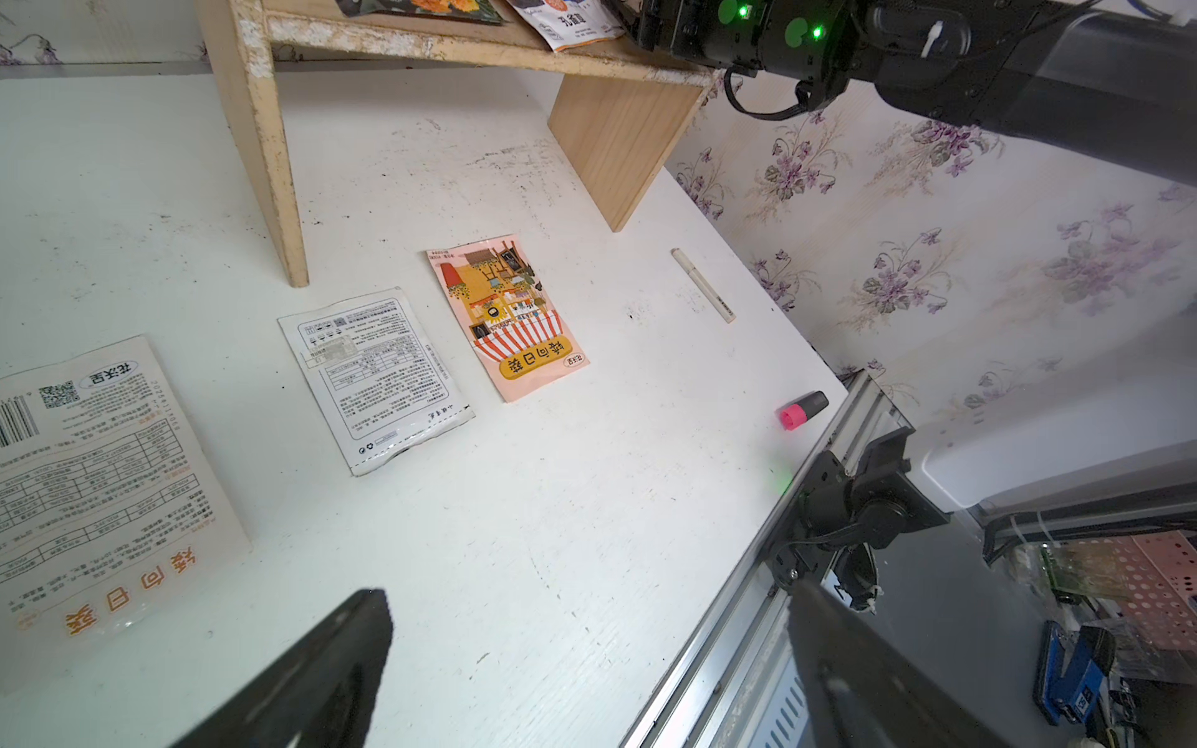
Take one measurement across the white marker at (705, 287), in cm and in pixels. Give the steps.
Real size ≈ 13.3 cm
Opposite edges: (673, 248), (732, 320)
Apparent size = √((732 − 673)² + (320 − 248)²) = 93 px
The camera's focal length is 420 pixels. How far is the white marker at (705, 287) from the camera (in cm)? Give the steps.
Distance = focal length × real size / apparent size = 420 × 13.3 / 93 = 60.1 cm
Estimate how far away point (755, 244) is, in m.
0.764
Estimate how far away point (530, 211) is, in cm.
53.9
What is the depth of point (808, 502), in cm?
49.0
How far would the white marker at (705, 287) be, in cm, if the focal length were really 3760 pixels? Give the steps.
Distance = focal length × real size / apparent size = 3760 × 13.3 / 93 = 537.7 cm
